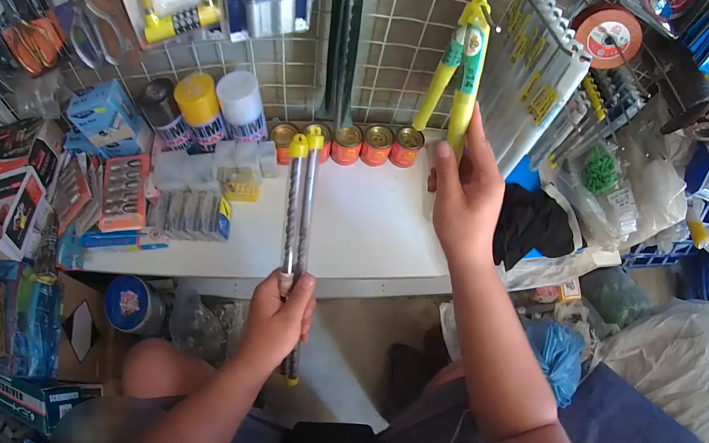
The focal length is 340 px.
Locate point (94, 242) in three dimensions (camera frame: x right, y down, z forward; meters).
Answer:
(-0.494, 0.034, 0.491)

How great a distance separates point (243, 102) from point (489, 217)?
1.202ft

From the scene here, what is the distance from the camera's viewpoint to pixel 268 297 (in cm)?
37.7

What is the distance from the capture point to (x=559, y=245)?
53.9cm

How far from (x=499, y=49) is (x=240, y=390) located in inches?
22.21

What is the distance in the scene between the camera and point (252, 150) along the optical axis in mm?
511

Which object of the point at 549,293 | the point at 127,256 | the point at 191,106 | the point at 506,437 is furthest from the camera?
the point at 549,293

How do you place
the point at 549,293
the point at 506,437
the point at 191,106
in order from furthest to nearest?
the point at 549,293
the point at 191,106
the point at 506,437

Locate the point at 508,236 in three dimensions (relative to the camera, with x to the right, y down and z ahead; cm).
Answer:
(25.9, 2.3, 52.0)

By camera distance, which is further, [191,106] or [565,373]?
[565,373]

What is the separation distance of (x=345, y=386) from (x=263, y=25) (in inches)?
32.32

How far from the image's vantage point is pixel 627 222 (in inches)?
19.67

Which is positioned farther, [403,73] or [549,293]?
[549,293]

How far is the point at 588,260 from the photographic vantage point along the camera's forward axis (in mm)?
576

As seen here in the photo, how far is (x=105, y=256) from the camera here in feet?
1.644

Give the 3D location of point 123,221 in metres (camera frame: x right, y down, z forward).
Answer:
(-0.409, -0.003, 0.490)

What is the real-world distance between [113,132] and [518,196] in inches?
28.34

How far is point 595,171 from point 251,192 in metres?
0.671

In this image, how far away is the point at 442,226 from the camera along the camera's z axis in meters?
0.329

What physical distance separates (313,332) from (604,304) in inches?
34.82

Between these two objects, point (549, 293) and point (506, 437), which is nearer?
point (506, 437)

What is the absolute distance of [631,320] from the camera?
0.717 m

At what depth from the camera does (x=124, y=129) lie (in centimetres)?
46.5
